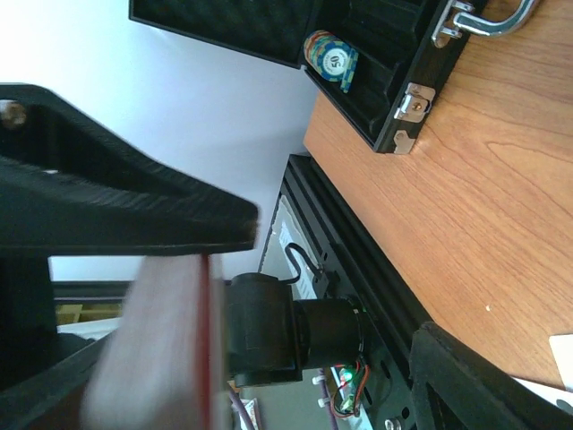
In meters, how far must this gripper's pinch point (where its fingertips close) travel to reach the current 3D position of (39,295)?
0.09

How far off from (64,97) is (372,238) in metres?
0.42

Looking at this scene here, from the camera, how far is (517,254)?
19.7 cm

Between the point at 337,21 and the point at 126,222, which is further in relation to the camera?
the point at 337,21

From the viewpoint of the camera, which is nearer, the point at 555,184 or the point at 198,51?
the point at 555,184

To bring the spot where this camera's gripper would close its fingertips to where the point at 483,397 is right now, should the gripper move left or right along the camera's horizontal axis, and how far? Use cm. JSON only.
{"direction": "right", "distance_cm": 3.3}

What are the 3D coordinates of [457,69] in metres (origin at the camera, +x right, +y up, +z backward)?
(0.121, 0.103, -0.247)

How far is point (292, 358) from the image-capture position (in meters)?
0.28

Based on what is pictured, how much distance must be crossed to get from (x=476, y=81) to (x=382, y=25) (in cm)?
12.7

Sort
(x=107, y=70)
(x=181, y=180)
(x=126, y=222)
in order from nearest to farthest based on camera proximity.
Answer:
(x=126, y=222), (x=181, y=180), (x=107, y=70)

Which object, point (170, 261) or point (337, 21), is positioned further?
point (337, 21)

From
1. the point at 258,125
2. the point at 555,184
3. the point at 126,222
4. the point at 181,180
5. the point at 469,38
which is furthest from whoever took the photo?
the point at 258,125

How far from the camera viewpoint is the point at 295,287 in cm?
48.1

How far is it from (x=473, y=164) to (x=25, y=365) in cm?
25.3

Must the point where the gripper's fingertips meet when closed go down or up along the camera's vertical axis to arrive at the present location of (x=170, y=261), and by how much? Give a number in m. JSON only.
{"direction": "up", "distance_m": 0.025}

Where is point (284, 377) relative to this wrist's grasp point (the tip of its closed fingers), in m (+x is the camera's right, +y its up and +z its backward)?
(-0.003, -0.095, -0.180)

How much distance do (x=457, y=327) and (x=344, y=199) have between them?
18.2 centimetres

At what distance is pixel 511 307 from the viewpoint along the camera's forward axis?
19.8cm

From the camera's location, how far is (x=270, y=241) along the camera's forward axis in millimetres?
625

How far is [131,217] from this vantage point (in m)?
0.06

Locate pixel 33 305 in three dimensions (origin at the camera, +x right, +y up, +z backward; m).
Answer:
(-0.088, -0.032, -0.120)

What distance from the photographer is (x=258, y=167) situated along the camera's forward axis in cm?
56.3

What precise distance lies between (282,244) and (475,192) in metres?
0.37

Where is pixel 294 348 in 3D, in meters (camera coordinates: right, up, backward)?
(0.006, -0.109, -0.285)

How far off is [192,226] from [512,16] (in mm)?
227

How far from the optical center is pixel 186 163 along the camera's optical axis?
528 mm

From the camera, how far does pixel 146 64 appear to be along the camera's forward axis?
1.429ft
